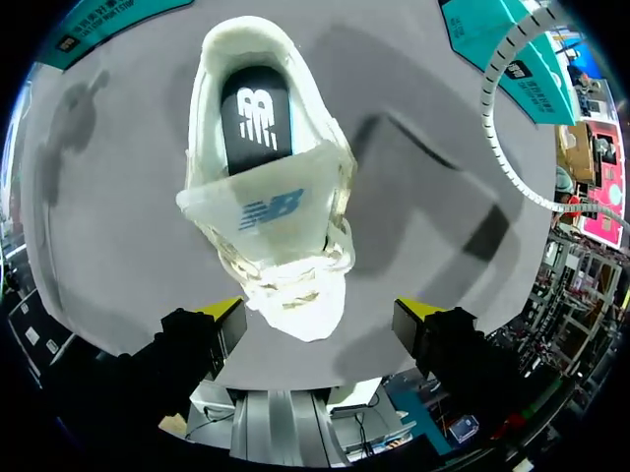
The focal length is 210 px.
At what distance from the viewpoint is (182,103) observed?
0.531 feet

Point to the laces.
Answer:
[296,270]

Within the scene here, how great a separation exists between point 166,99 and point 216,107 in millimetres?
109

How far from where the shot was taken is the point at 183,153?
177 millimetres

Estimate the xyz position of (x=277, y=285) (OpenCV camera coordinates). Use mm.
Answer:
(-32, 45, 153)

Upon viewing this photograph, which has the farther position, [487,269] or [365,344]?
[487,269]

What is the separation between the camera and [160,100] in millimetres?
153

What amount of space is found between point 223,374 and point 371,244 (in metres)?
0.312

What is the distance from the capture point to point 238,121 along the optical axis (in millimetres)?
147

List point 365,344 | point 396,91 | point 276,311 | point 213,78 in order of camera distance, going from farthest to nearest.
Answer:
point 365,344
point 396,91
point 276,311
point 213,78

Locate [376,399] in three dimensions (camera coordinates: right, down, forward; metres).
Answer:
(0.295, 0.899, 0.773)

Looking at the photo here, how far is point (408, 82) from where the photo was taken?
0.199 metres

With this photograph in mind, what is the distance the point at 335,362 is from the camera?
0.282 meters

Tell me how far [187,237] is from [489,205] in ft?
1.468

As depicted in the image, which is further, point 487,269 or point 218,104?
point 487,269

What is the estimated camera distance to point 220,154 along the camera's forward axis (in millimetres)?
149

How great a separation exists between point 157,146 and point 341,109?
20.7 centimetres

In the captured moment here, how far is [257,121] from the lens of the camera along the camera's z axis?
0.494 ft
